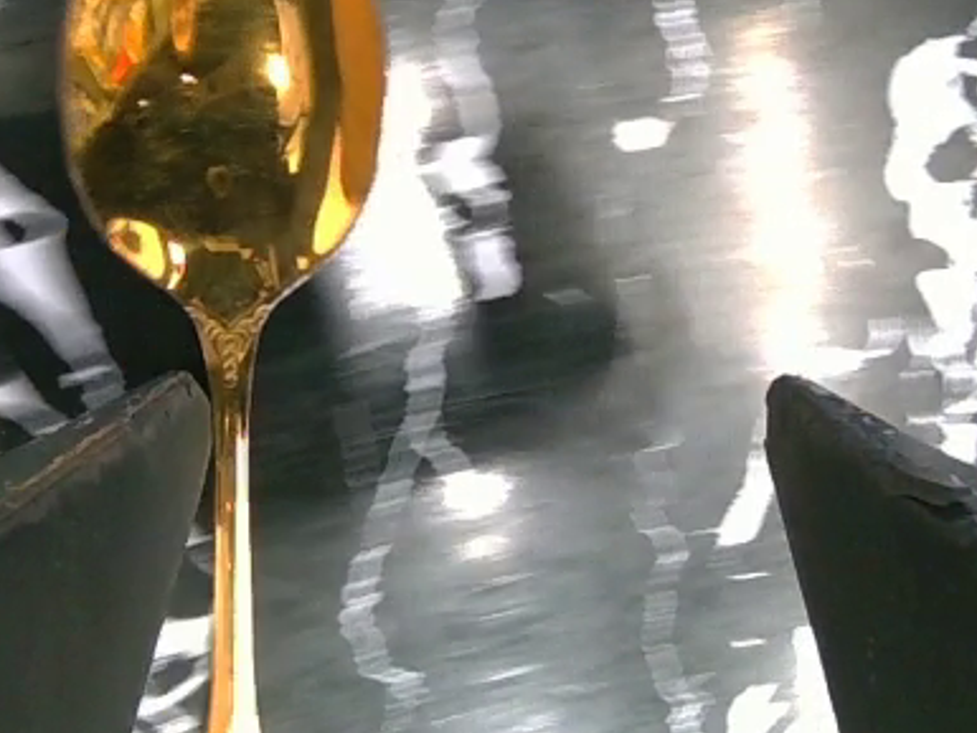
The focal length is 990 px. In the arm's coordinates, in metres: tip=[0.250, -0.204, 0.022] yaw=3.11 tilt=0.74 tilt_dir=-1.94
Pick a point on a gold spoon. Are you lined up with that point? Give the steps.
Gold spoon: pixel (224, 41)
Going straight down, the gripper lands at: (457, 379)
Gap right in the image ≈ -0.036 m
Gap up in the image ≈ 0.053 m
Image right, in the arm's axes = (cos(yaw), sin(yaw)) = (cos(3.11), sin(3.11)) = (-1.000, 0.032)
Image up, in the arm's axes = (-sin(yaw), cos(yaw)) = (-0.032, -1.000)
Move = gap right * image right + gap up * image up = -0.036 * (-1.000, 0.032) + 0.053 * (-0.032, -1.000) = (0.034, -0.054) m
Goal = tip + move = (0.250, -0.204) + (0.034, -0.054) = (0.284, -0.258) m
Length of the move = sqrt(0.034^2 + (-0.054)^2) = 0.064 m
Lined up (within 0.02 m)? 0.064 >= 0.02, so no
